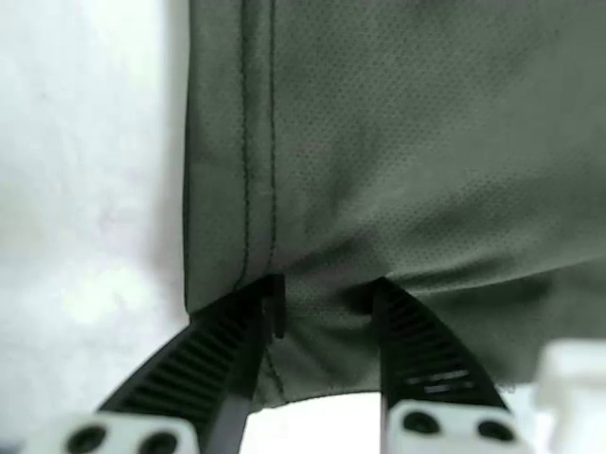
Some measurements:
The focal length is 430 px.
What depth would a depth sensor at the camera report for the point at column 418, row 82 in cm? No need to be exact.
11 cm
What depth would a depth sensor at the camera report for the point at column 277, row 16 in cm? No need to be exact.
11 cm
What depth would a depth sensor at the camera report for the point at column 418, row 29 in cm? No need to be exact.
11 cm
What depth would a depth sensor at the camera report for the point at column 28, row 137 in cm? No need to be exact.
13 cm
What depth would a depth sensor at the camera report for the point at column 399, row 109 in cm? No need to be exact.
11 cm
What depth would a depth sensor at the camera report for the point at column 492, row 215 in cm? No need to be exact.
12 cm
